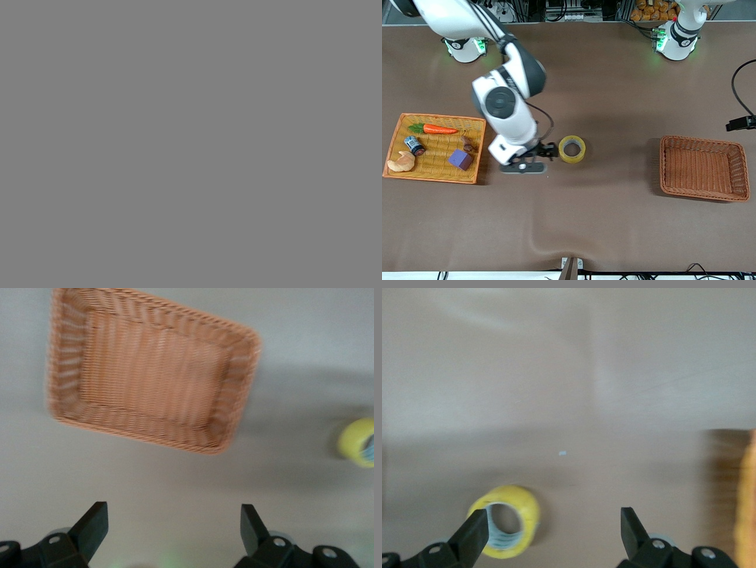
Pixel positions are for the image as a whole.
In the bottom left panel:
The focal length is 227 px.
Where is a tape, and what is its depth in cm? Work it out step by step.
Pixel: (358, 442)
Endpoints: (355, 421), (355, 463)
Span in pixels = 463 − 421 = 42 px
True span ≈ 10.1 cm
Depth = focal length × true span / span in pixels = 227 × 10.1 / 42 = 54.6 cm
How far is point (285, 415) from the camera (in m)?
0.516
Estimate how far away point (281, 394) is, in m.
0.498
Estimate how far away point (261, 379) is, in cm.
48.1
